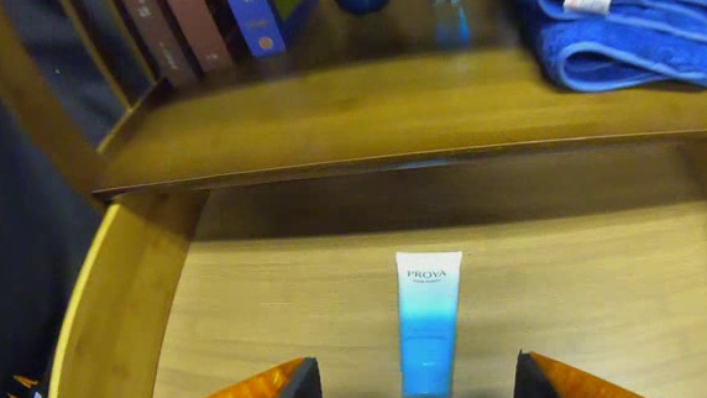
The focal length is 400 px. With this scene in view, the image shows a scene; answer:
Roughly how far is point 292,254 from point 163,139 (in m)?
0.15

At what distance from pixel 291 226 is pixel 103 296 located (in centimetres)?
17.6

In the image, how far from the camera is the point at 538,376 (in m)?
0.12

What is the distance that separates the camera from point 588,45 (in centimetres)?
18.2

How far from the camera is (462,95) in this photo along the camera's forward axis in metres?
0.24

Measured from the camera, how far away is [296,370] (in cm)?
13.4

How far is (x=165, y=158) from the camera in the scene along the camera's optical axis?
10.79 inches

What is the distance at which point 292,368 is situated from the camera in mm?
136

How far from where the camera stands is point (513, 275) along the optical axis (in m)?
0.27

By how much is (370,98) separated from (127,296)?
25.1 cm

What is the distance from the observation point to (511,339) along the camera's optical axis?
0.24 m

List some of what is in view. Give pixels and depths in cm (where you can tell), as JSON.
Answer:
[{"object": "tube", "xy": [428, 324]}, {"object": "countertop", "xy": [383, 111], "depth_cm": 24.3}]

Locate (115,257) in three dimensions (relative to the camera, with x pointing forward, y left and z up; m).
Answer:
(0.273, 0.187, -0.051)

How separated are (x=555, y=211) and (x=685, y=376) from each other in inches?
7.07

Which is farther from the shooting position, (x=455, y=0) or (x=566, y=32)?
(x=455, y=0)

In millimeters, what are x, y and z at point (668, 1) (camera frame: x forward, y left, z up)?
(172, -196, 151)

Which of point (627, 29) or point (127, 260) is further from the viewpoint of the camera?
point (127, 260)

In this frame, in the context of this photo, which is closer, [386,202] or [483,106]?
[483,106]
